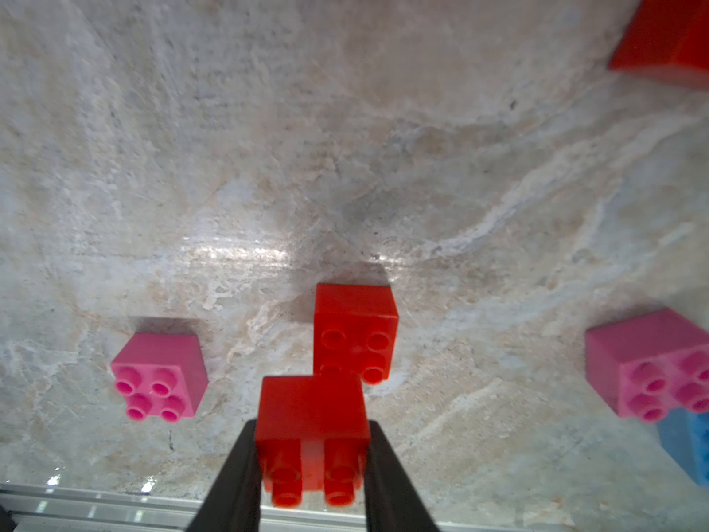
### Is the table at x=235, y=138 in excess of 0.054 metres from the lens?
Yes

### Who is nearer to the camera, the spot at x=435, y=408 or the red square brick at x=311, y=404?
The nearer one is the red square brick at x=311, y=404.

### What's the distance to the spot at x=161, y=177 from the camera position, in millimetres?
About 102 millimetres from the camera.

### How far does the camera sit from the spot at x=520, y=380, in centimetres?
Around 15.6 centimetres.

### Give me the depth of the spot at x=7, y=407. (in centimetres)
15.2 centimetres or so.

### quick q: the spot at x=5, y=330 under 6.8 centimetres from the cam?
No

